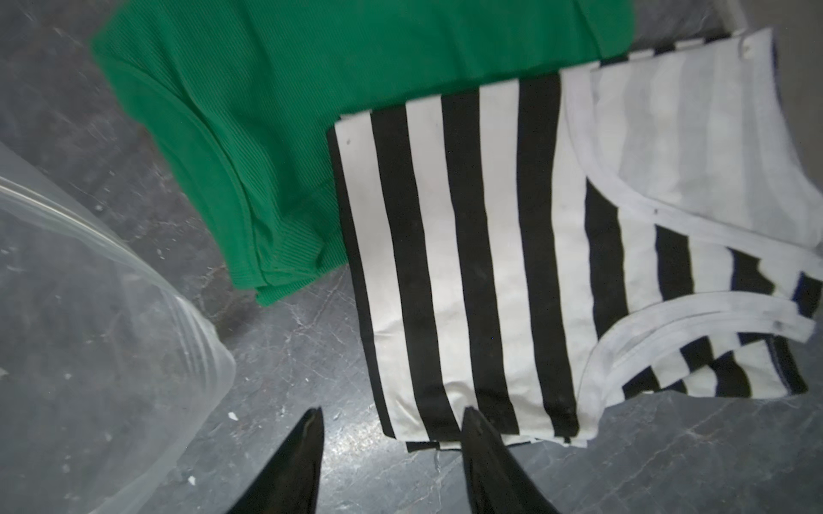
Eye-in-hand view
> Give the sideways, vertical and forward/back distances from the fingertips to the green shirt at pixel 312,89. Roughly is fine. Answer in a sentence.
The green shirt at pixel 312,89 is 54 millimeters to the left, 95 millimeters up and 133 millimeters forward.
